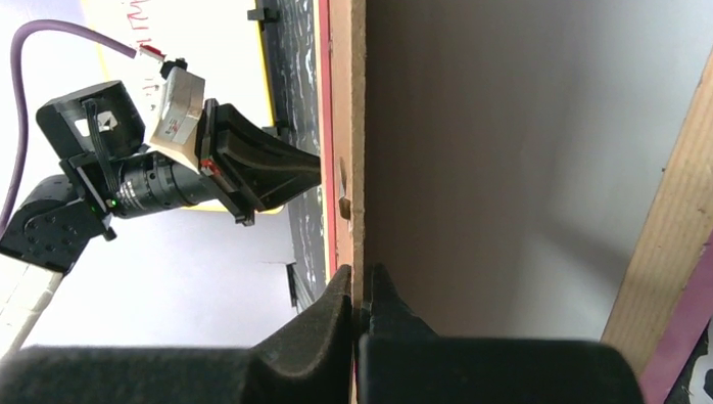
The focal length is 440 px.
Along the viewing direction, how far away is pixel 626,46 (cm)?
12.6 cm
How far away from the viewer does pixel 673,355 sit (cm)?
12.5 cm
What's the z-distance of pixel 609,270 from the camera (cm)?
14.5 cm
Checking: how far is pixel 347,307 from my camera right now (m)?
0.103 m
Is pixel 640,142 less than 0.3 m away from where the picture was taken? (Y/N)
Y
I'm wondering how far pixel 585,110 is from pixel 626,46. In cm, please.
2.4 cm
